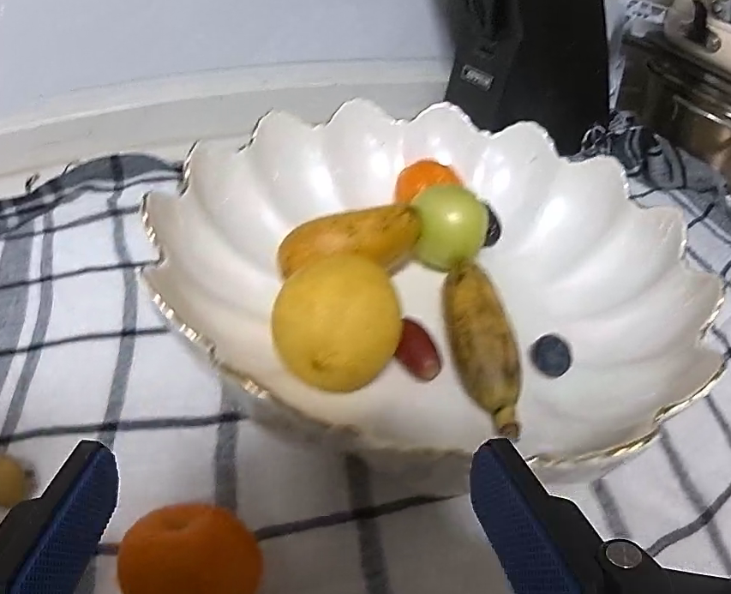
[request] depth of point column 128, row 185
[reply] About 36.2 centimeters.
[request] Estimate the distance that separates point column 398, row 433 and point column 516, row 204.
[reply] About 19.3 centimeters.
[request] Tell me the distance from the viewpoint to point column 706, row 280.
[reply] About 22.5 centimeters.
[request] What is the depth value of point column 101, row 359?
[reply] About 24.2 centimeters.
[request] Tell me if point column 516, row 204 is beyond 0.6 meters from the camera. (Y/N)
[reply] N.
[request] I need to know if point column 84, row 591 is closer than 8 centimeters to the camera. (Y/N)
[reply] N.
